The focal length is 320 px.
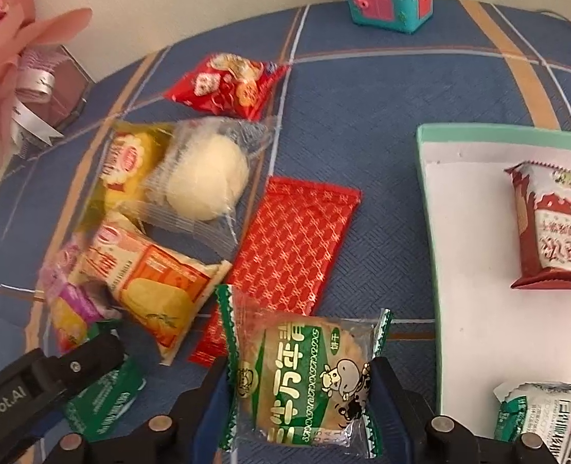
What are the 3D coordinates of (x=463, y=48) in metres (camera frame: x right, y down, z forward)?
(0.157, -0.176, 0.220)

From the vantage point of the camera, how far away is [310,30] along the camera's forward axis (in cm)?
29.1

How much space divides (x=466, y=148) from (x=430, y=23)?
19.9cm

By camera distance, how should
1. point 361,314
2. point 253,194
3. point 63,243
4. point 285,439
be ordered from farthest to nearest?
1. point 63,243
2. point 253,194
3. point 361,314
4. point 285,439

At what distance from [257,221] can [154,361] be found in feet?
0.357

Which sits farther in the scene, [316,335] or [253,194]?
[253,194]

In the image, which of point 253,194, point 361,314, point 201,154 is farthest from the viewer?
point 253,194

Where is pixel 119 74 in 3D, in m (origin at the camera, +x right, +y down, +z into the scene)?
(-0.264, -0.264, 0.415)

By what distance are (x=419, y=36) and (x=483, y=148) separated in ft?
0.540

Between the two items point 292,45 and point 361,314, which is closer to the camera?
point 361,314

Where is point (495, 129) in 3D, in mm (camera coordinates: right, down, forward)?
(117, -63, 145)

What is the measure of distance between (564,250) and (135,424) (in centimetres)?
26.3

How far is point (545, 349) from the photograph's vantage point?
11.1 cm

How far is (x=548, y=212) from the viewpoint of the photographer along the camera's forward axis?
11.8cm

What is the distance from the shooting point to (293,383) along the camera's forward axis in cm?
10.1

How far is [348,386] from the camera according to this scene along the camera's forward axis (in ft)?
0.331

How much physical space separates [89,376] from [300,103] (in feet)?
0.741

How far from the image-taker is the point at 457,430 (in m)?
0.061

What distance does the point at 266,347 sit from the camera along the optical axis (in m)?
0.107

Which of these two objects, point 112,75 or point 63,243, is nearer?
point 63,243

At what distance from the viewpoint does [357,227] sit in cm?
17.4

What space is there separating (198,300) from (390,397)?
11.6cm

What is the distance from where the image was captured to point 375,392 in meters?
0.093
